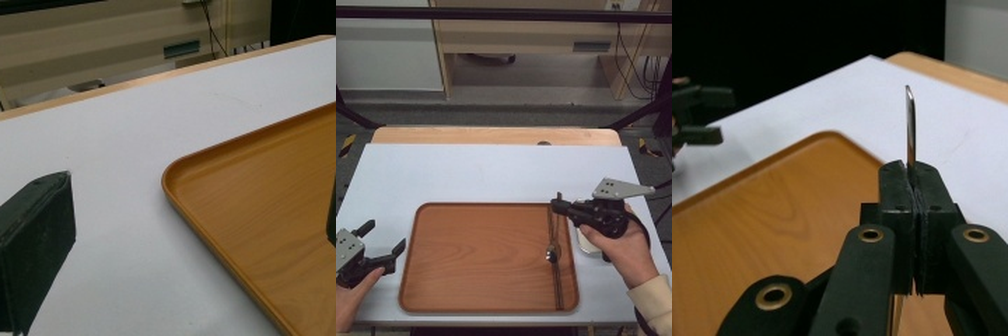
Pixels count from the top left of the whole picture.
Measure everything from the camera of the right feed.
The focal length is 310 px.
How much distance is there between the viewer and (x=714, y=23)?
0.993 m

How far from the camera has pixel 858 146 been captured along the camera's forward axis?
0.402 m

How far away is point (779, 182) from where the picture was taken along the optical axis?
0.401m

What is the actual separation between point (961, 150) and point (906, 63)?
340mm

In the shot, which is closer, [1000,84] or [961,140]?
[961,140]

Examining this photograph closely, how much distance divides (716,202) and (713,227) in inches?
1.70

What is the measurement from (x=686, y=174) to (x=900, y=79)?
387mm

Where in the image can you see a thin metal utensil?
[909, 126]

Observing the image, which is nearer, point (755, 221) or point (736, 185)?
point (755, 221)

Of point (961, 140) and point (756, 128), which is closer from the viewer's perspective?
point (961, 140)

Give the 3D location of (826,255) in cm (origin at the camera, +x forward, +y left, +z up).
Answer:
(29.7, 1.2, -8.4)

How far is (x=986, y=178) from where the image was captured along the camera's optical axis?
32.3 centimetres

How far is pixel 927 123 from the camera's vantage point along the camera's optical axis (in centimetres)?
43.0

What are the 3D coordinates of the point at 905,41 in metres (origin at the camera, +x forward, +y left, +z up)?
(1.379, -0.304, 0.589)

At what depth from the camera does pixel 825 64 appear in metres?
1.242

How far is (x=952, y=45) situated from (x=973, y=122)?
4.767ft

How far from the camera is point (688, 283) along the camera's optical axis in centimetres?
31.6

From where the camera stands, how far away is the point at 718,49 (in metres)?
1.034
